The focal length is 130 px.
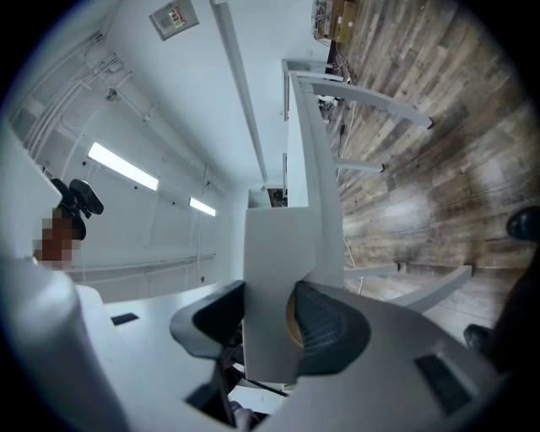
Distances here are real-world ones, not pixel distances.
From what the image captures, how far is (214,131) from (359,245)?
10.693 ft

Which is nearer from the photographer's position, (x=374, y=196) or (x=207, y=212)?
(x=374, y=196)

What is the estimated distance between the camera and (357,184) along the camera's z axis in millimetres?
1170

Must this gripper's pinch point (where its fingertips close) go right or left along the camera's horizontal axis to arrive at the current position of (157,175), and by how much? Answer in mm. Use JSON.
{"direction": "left", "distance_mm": 2368}

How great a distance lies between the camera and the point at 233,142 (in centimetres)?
271.9

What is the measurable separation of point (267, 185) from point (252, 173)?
989 millimetres

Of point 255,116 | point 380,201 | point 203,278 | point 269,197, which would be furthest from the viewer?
point 269,197

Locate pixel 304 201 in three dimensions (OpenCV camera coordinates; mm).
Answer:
(65, -34, 243)

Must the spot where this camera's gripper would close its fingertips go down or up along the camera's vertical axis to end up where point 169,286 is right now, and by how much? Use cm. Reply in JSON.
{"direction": "down", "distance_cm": 166.4}

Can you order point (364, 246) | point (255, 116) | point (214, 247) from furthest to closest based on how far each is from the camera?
point (214, 247) > point (255, 116) > point (364, 246)

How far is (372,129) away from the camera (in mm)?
805

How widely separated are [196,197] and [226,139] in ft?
6.136

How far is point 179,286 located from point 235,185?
4022 millimetres

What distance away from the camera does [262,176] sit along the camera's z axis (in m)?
4.383

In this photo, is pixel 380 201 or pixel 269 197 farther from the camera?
pixel 269 197

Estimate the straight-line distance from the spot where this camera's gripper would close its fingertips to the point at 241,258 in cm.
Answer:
469.8

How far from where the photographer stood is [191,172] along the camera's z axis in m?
3.080

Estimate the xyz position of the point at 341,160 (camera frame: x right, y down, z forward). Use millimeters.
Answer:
(495, -408, 789)

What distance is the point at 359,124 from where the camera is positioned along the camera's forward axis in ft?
3.201

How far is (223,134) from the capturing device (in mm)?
2457

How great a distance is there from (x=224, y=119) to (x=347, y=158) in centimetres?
234.3

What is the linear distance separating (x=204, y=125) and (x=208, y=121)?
157 mm

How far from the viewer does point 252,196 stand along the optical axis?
5.642 m

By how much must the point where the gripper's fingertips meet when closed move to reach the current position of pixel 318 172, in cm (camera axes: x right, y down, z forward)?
(10.0, -14.3, 12.7)

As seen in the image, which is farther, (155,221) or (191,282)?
(191,282)

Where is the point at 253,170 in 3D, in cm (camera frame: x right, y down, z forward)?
(-56.4, -156.2, 393.3)

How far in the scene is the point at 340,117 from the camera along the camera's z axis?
4.337 ft
